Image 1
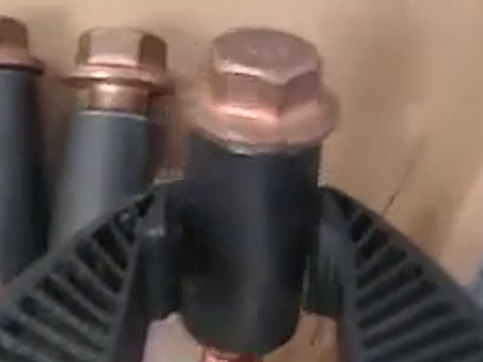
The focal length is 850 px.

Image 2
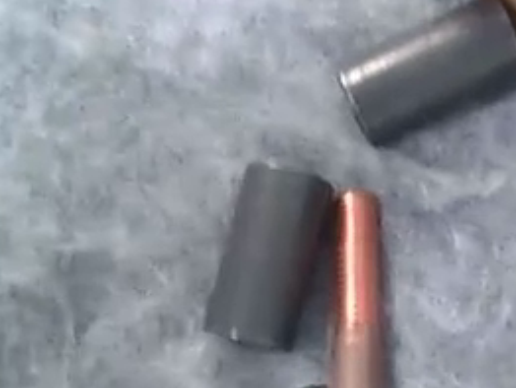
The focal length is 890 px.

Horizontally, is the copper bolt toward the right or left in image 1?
left
